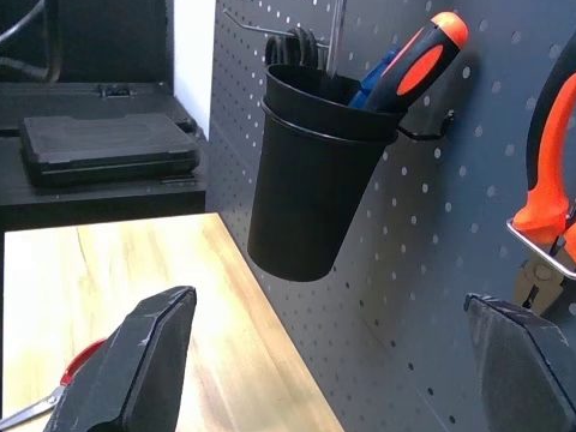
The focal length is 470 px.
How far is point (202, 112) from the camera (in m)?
1.23
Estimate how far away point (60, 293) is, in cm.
55.1
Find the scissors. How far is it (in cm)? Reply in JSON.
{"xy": [10, 419], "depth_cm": 41.1}
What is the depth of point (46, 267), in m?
0.58
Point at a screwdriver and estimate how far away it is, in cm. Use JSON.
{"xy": [437, 43], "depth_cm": 24.4}
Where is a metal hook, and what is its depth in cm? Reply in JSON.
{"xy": [250, 28], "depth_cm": 50.7}
